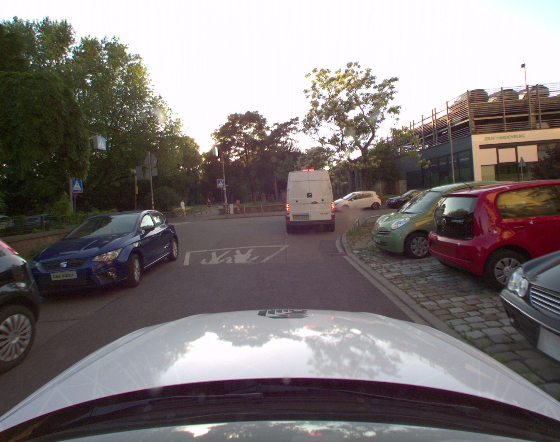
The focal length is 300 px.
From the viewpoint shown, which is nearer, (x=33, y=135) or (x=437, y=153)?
(x=33, y=135)

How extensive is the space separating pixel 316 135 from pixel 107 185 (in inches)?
983

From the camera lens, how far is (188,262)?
7.84 meters

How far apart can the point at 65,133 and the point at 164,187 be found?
80.2 feet

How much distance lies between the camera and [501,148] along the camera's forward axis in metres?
26.5

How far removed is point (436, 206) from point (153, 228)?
226 inches

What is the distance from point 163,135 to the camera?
1180 inches

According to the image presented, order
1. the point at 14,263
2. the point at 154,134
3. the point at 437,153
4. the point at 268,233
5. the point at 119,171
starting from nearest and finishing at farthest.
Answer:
the point at 14,263
the point at 268,233
the point at 154,134
the point at 437,153
the point at 119,171

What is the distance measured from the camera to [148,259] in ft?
21.3

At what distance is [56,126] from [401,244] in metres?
9.97

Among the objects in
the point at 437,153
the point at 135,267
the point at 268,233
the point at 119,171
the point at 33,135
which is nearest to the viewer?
the point at 135,267

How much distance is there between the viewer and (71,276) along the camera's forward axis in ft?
16.2

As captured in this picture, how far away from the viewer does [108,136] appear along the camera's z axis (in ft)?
99.8

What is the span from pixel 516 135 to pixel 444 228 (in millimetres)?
28938

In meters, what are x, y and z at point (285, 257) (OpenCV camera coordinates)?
(0.14, 0.94, 7.96)

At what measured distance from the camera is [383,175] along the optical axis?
3694 centimetres

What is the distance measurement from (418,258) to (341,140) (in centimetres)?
2107

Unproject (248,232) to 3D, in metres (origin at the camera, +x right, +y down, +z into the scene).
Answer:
(-1.45, 0.51, 13.78)

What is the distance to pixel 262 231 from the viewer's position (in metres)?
13.9

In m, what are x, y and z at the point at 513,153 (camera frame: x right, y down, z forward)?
(20.81, -5.95, 26.47)

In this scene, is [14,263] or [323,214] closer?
[14,263]

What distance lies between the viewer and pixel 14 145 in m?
8.22

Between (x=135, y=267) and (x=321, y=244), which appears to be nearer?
(x=135, y=267)
